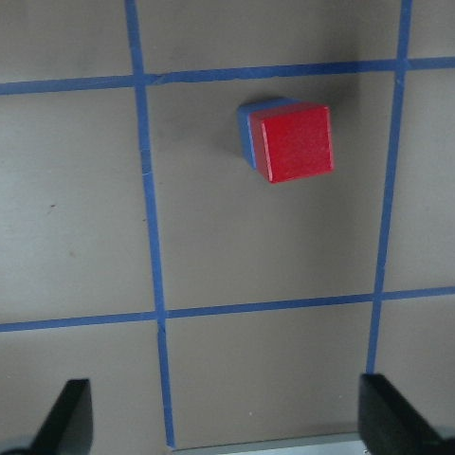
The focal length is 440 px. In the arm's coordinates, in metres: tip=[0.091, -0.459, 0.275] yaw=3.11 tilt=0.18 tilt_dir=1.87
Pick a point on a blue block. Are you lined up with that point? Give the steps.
Blue block: at (245, 109)
Where the gripper would land: (184, 205)
Offset right in the picture: about 0.054 m
Offset up in the picture: about 0.092 m
Picture right, in the arm's axes = (cos(yaw), sin(yaw)) = (cos(3.11), sin(3.11)) = (-1.000, 0.032)
Picture up, in the arm's axes = (-sin(yaw), cos(yaw)) = (-0.032, -1.000)
Move = offset right * picture right + offset up * picture up = 0.054 * (-1.000, 0.032) + 0.092 * (-0.032, -1.000) = (-0.057, -0.090) m
New position = tip + move = (0.091, -0.459) + (-0.057, -0.090) = (0.034, -0.549) m
Length of the move = sqrt((-0.057)^2 + (-0.090)^2) = 0.107 m
Lined up (within 0.02 m)? 0.107 >= 0.02, so no
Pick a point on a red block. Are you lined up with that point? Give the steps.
Red block: at (292, 133)
Where the gripper would land: (184, 205)
Offset right in the picture: about 0.077 m
Offset up in the picture: about 0.075 m
Picture right, in the arm's axes = (cos(yaw), sin(yaw)) = (cos(3.11), sin(3.11)) = (-1.000, 0.032)
Picture up, in the arm's axes = (-sin(yaw), cos(yaw)) = (-0.032, -1.000)
Move = offset right * picture right + offset up * picture up = 0.077 * (-1.000, 0.032) + 0.075 * (-0.032, -1.000) = (-0.079, -0.073) m
New position = tip + move = (0.091, -0.459) + (-0.079, -0.073) = (0.012, -0.532) m
Length of the move = sqrt((-0.079)^2 + (-0.073)^2) = 0.108 m
Lined up (within 0.02 m)? 0.108 >= 0.02, so no
